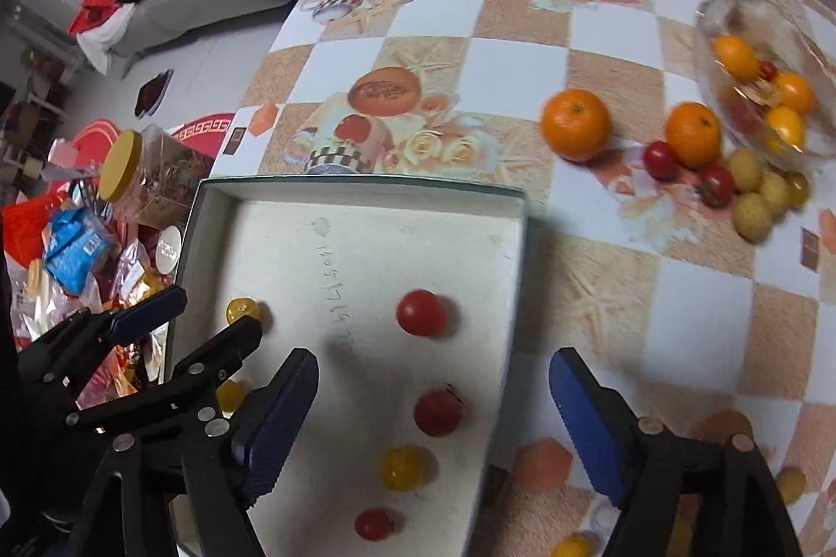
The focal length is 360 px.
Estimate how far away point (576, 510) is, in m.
0.144
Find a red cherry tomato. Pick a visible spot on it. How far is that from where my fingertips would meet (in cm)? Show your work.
Where the fingertips would meet: at (435, 359), depth ~ 12.9 cm
Red cherry tomato: at (420, 313), depth ~ 16.3 cm
Ahead = object depth - fingertip depth = 16.3 - 12.9 = 3.4 cm
Right of the fingertips ~ -0.7 cm
Down from the fingertips ~ -1.2 cm
Distance = sqrt(ahead**2 + right**2 + down**2) = sqrt(3.4**2 + (-0.7)**2 + (-1.2)**2) = 3.7 cm
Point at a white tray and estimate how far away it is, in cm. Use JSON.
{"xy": [280, 241], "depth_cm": 21.3}
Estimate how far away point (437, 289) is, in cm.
18.3
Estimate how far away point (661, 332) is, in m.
0.153
